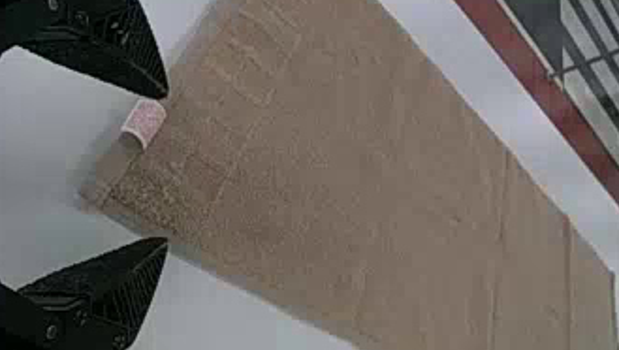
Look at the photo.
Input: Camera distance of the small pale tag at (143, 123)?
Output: Approx. 0.249 m
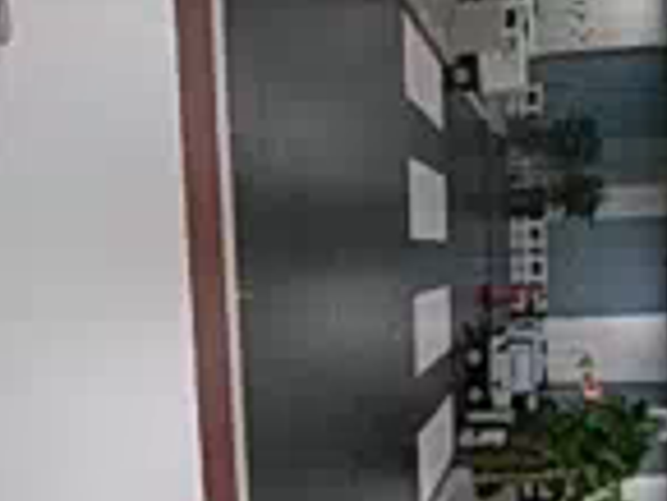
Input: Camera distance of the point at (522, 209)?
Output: Approx. 12.459 m
